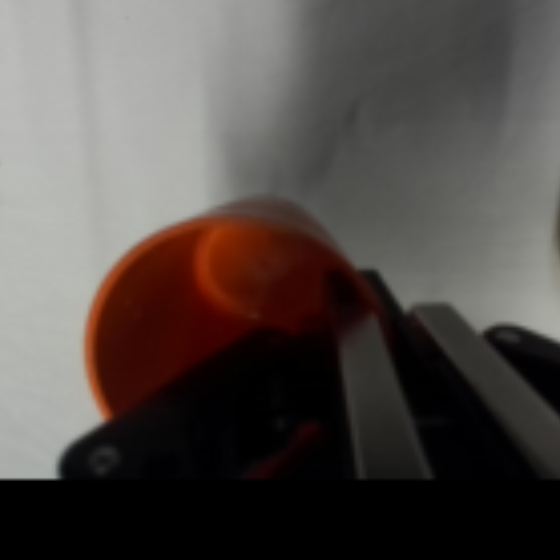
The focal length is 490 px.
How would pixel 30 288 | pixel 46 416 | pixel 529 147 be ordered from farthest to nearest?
pixel 46 416 > pixel 30 288 > pixel 529 147

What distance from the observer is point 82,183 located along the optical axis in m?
0.280

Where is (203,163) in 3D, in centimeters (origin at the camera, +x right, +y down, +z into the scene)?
(-4.4, -6.7, 27.0)

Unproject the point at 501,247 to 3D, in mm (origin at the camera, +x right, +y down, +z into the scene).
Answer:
(122, -18, 274)

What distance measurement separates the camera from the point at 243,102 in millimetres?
258

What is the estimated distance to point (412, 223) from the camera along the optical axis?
0.895ft

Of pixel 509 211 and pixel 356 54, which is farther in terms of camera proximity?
pixel 509 211

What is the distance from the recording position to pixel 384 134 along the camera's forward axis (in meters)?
0.258

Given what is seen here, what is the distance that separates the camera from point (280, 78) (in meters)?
0.252

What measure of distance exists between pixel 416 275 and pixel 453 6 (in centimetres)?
14.3

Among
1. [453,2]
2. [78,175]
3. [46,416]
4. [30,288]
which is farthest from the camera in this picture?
[46,416]

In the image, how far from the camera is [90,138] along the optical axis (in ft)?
0.888

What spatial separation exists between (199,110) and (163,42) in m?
0.041

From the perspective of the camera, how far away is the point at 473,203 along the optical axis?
0.267 meters

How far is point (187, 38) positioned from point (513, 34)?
0.167 meters

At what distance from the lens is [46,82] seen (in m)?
0.262

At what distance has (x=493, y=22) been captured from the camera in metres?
0.236

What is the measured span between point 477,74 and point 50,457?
0.362m

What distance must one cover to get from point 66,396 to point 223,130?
20.7 cm

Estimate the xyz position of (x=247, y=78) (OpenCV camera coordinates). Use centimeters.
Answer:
(-1.7, -10.9, 25.3)

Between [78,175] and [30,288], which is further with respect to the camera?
[30,288]

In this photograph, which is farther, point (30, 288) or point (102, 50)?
point (30, 288)

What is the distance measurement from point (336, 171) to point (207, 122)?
7.7 centimetres
